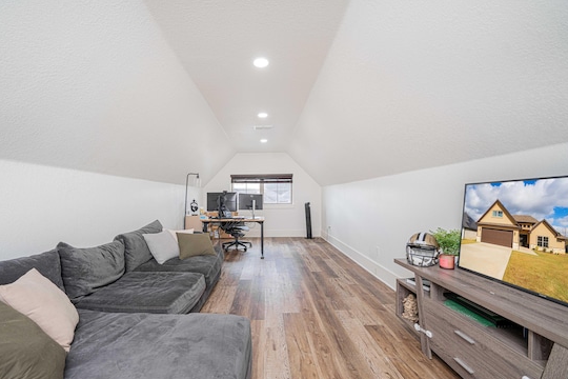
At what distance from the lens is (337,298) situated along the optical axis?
109 inches

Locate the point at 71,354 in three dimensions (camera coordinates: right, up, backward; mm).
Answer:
(-1064, -820, -1046)

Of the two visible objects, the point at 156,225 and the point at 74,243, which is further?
the point at 156,225

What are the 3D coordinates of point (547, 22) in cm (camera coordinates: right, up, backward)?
(112, 71, -112)

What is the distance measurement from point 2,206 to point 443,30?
3119 mm

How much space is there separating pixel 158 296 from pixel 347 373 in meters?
1.49

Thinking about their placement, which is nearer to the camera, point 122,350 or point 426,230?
point 122,350

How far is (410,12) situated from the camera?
144 centimetres

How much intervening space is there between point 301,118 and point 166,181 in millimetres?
2732

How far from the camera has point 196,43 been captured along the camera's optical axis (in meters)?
1.98

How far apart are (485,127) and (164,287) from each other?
271 cm

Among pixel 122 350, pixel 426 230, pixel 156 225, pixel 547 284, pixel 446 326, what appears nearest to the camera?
pixel 122 350

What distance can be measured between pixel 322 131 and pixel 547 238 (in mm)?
2674

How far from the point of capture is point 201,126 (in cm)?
360

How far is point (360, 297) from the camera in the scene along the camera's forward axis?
110 inches

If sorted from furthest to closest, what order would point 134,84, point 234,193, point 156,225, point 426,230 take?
point 234,193 → point 156,225 → point 426,230 → point 134,84

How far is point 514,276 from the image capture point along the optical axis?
1.51 m

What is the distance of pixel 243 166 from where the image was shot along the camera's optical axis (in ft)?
22.2

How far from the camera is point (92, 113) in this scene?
5.83 feet

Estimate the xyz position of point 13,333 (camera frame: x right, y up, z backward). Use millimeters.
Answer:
(-1057, -559, -804)

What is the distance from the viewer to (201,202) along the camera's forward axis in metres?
6.42

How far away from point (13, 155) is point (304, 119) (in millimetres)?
3359

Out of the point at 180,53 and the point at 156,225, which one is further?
the point at 156,225
